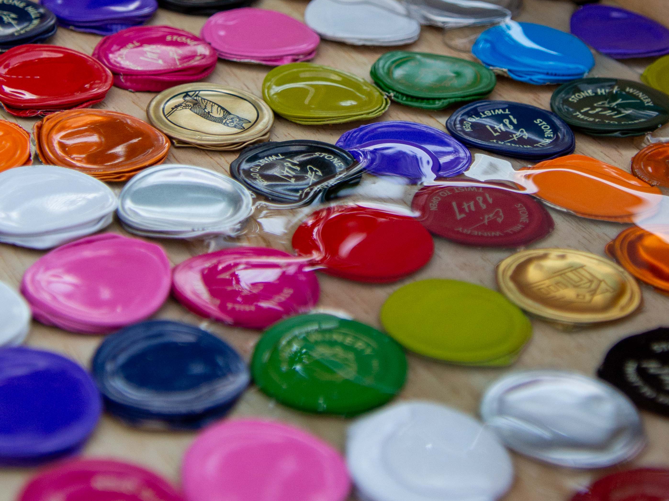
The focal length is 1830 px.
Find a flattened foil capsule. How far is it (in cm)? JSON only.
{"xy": [563, 419], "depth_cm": 34.1}
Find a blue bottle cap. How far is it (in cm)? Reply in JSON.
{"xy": [168, 374], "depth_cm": 34.2}
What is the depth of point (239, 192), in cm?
39.8
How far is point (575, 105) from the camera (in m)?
0.447
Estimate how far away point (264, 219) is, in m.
0.393
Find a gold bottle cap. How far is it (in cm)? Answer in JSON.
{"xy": [568, 286], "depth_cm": 37.6}
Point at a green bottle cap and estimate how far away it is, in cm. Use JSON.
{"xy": [329, 364], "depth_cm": 34.8}
